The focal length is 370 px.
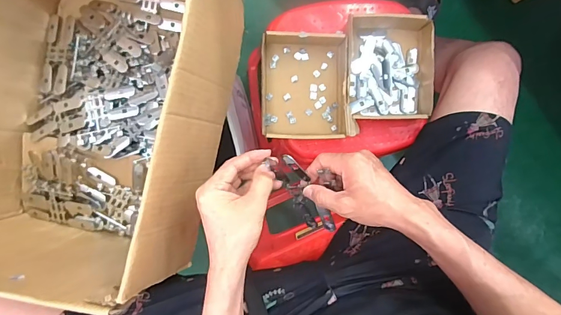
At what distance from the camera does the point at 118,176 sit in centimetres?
65.3

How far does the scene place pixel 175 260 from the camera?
0.527 meters

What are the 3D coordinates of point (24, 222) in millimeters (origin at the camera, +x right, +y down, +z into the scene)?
(-426, 107, 658)

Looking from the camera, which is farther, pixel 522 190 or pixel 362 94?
pixel 522 190

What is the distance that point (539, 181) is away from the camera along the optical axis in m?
1.077

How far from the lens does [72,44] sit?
0.656 m

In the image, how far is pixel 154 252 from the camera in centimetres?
46.9

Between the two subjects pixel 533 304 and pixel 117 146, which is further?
pixel 117 146

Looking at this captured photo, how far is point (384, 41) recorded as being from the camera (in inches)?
24.10

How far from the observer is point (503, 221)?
3.569ft

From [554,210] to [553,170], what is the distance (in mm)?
127

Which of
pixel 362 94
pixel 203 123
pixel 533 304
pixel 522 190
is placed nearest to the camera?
pixel 533 304

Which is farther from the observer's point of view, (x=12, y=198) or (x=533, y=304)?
(x=12, y=198)

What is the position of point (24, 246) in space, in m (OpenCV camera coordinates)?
(-0.368, 0.128, 0.571)

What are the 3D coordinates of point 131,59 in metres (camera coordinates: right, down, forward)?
(-0.252, -0.169, 0.643)

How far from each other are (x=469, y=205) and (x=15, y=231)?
2.282 ft

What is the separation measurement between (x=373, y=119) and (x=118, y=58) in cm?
45.1

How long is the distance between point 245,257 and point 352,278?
0.540 ft

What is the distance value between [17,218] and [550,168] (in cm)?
135.5

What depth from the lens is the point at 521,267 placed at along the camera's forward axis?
1.093 metres

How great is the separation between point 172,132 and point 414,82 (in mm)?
409

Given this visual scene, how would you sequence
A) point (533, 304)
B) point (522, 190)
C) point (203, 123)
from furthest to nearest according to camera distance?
point (522, 190), point (203, 123), point (533, 304)

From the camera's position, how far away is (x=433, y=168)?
54.4 cm
